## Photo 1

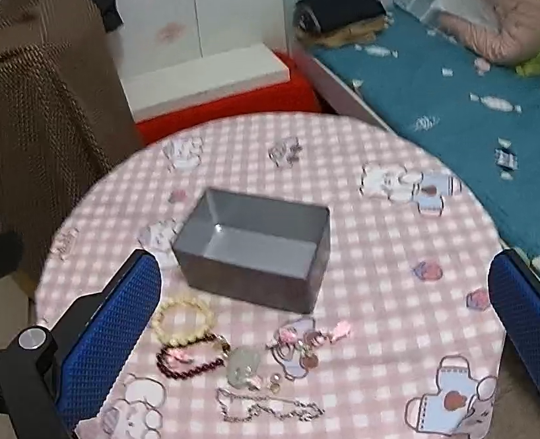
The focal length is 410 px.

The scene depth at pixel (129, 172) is 0.600 m.
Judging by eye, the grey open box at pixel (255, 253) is 0.471 m from the camera.
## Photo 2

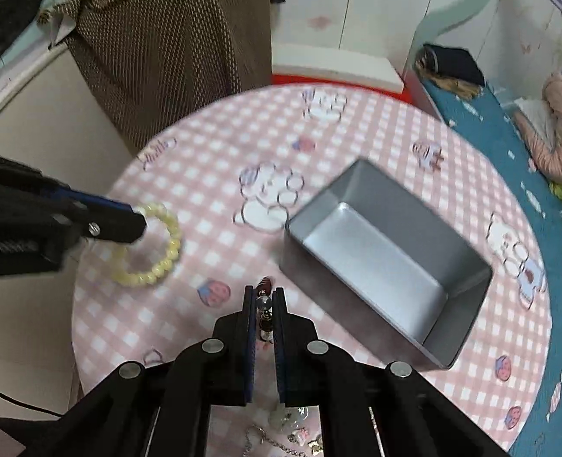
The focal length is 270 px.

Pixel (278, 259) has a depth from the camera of 0.226 m.
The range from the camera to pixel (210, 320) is 0.197 m.
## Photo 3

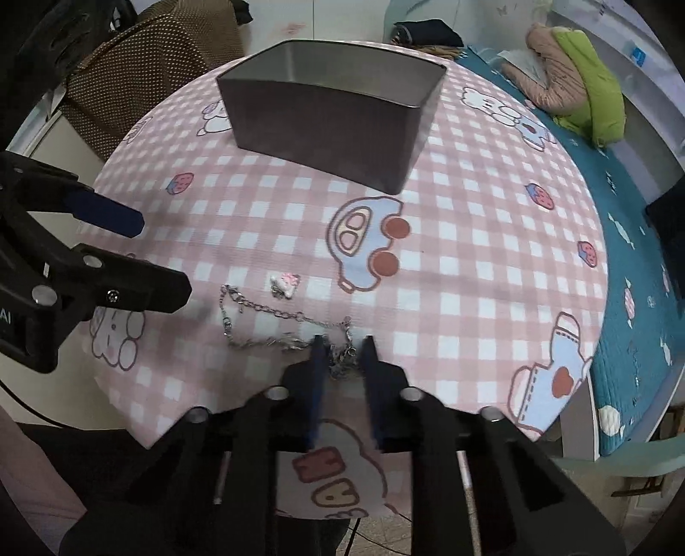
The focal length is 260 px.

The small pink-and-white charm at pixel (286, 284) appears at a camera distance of 0.140 m.
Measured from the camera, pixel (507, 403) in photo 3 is 0.113 m away.
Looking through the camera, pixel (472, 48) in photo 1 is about 1.316 m away.
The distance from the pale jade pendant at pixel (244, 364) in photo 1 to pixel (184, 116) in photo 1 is 1.141 m.
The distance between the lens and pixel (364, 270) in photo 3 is 0.145 m.
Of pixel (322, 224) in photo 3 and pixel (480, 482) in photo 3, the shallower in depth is pixel (480, 482) in photo 3.
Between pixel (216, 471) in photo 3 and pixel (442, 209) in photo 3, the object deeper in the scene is pixel (442, 209) in photo 3.
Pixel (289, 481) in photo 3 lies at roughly 0.097 m from the camera.
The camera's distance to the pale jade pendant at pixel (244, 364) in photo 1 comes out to 0.378 m.
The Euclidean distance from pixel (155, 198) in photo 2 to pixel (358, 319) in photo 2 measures 0.217 m.
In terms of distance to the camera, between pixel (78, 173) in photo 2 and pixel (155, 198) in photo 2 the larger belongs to pixel (78, 173) in photo 2.
